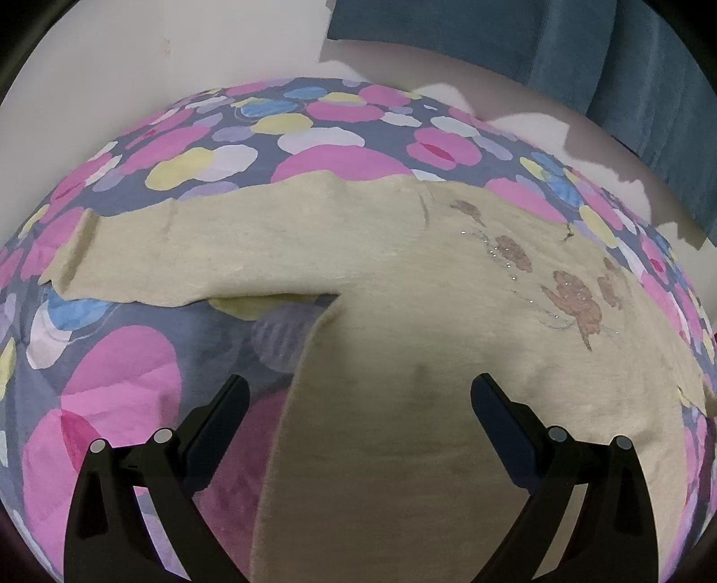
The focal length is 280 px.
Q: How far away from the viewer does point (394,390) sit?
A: 0.141 m
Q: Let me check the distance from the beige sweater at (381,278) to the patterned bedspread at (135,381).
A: 0.181 m
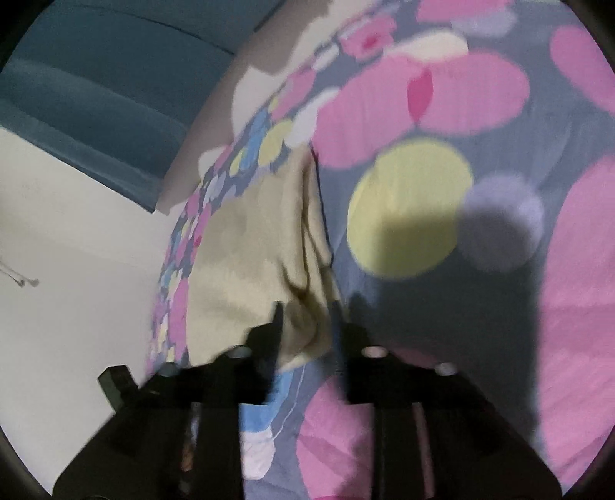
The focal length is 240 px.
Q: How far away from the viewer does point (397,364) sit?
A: 0.070 m
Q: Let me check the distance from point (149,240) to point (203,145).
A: 0.586 m
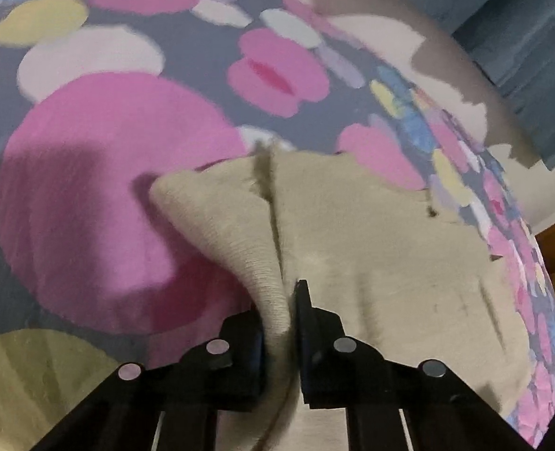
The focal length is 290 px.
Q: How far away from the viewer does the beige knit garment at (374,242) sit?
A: 0.209 m
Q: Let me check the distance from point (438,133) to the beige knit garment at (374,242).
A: 0.400 m
